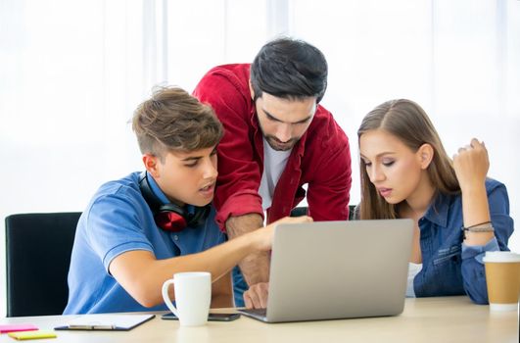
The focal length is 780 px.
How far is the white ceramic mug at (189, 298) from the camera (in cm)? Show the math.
Opposite edges: (186, 272), (186, 326)
Physical size across the view ≈ 9.7 cm
Size in the image = 326 - 272 = 54 px
Distance = focal length × physical size / size in the image = 780 × 9.7 / 54 = 140.1 cm
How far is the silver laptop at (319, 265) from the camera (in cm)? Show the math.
Opposite edges: (244, 309), (405, 301)
Physical size across the view ≈ 29.2 cm
Size in the image = √((405 - 244)² + (309 - 301)²) = 161 px
Distance = focal length × physical size / size in the image = 780 × 29.2 / 161 = 141.5 cm
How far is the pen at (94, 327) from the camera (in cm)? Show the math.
Opposite edges: (68, 327), (114, 327)
Physical size across the view ≈ 8.2 cm
Size in the image = 114 - 68 = 46 px
Distance = focal length × physical size / size in the image = 780 × 8.2 / 46 = 139.0 cm
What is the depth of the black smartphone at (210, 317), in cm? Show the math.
Opposite edges: (160, 317), (239, 317)
Physical size across the view ≈ 15.1 cm
Size in the image = 239 - 160 = 79 px
Distance = focal length × physical size / size in the image = 780 × 15.1 / 79 = 149.1 cm
